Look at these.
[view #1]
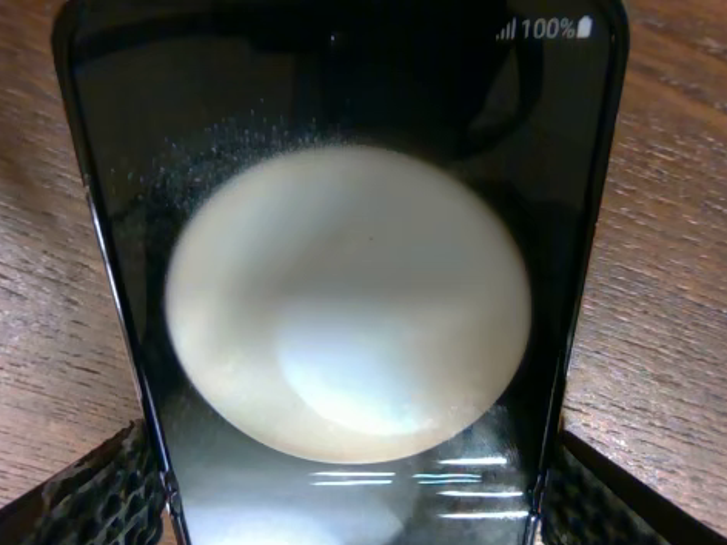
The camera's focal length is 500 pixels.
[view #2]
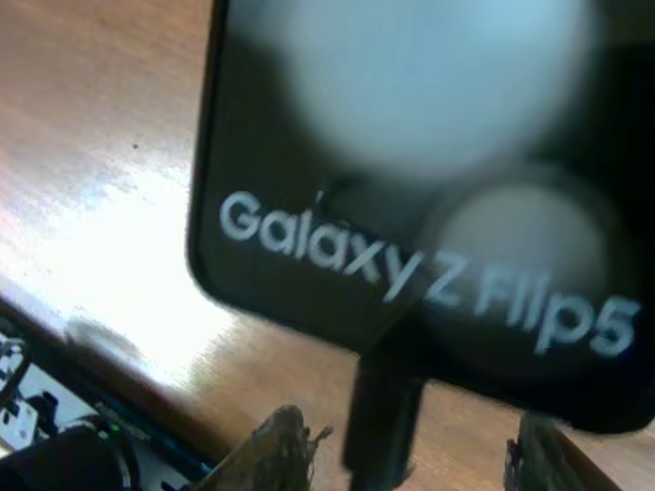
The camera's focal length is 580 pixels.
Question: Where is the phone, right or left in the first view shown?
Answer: left

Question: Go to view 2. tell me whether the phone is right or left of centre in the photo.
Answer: right

